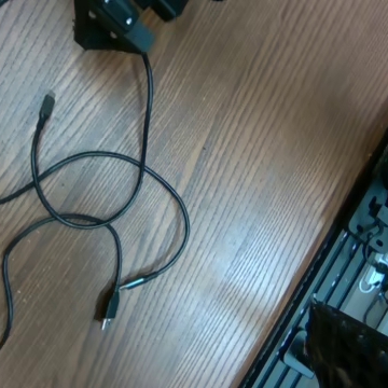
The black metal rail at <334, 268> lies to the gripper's right.
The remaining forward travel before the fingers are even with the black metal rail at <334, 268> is 27.3 cm.
